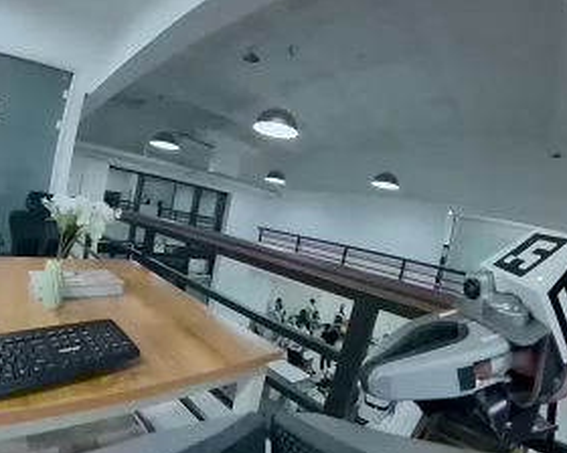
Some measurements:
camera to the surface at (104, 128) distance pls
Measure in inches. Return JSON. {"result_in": 195.2}
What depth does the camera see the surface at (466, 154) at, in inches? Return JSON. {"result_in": 193.4}
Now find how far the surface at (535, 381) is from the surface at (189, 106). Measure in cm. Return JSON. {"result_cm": 621.9}
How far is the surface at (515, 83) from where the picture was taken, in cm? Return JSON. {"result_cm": 289.7}
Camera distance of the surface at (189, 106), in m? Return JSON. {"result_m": 5.549}
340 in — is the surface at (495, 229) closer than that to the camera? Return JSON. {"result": true}
